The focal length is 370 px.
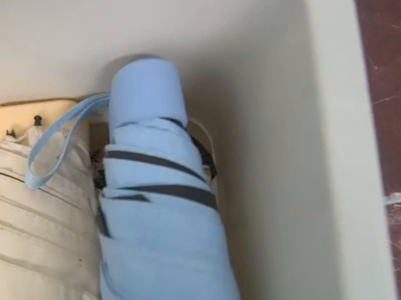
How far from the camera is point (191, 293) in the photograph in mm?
118

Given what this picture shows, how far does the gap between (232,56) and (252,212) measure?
0.184 feet

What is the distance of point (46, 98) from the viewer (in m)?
0.180

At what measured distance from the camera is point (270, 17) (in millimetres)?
128

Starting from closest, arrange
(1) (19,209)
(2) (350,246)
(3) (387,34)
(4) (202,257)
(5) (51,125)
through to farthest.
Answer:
(2) (350,246)
(4) (202,257)
(1) (19,209)
(5) (51,125)
(3) (387,34)

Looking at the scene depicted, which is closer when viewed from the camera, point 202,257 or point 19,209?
point 202,257

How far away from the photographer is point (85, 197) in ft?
0.538

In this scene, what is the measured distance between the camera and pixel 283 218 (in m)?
0.127

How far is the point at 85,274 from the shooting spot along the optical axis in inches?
5.78

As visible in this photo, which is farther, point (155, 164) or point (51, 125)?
point (51, 125)

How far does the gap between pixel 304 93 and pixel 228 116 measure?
67 millimetres

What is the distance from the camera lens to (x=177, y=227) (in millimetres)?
125

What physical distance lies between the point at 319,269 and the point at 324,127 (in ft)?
0.109

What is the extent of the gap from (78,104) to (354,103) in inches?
4.65

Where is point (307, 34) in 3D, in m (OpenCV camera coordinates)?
(0.026, -0.028, 0.113)

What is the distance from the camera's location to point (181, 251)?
0.400 ft

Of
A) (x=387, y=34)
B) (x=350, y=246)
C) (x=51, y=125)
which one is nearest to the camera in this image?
(x=350, y=246)

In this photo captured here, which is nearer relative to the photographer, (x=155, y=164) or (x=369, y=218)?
(x=369, y=218)

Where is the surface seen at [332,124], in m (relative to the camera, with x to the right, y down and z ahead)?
(0.030, -0.005, 0.105)

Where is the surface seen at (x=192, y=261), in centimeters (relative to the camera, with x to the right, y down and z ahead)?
(-0.3, 3.3, 12.2)

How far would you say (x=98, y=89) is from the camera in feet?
0.583

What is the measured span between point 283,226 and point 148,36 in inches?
3.11
